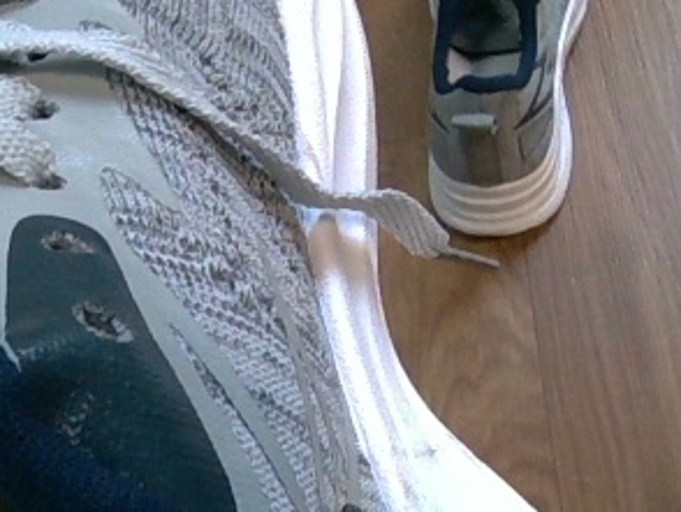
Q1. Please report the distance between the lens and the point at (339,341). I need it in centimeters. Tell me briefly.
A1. Estimated at 14.4 centimeters.

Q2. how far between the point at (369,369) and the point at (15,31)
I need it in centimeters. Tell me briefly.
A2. Roughly 7.2 centimeters.

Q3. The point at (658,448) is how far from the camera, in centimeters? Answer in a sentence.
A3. Its depth is about 52.1 centimeters.

